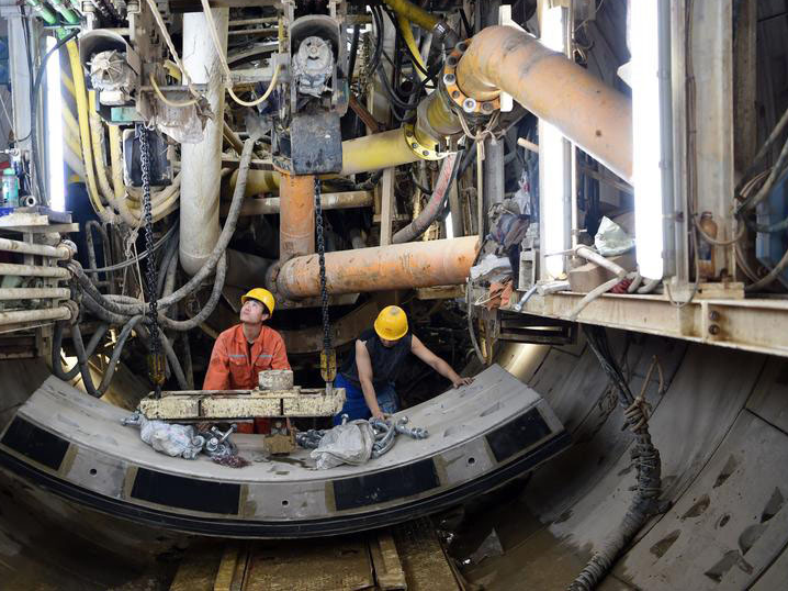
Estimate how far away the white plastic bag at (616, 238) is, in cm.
343.6
